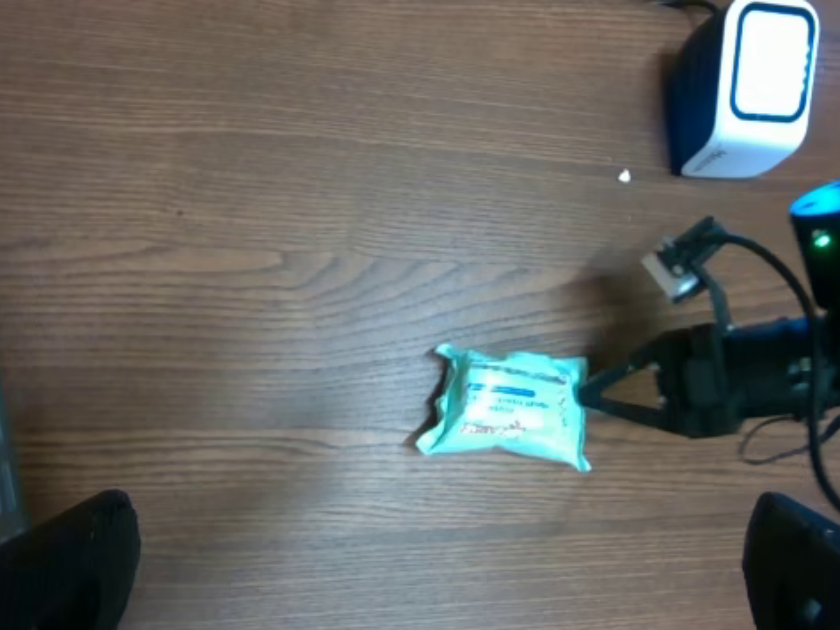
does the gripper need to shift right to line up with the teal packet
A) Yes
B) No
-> A) Yes
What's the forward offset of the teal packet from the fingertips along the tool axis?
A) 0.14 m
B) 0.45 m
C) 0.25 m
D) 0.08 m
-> C) 0.25 m
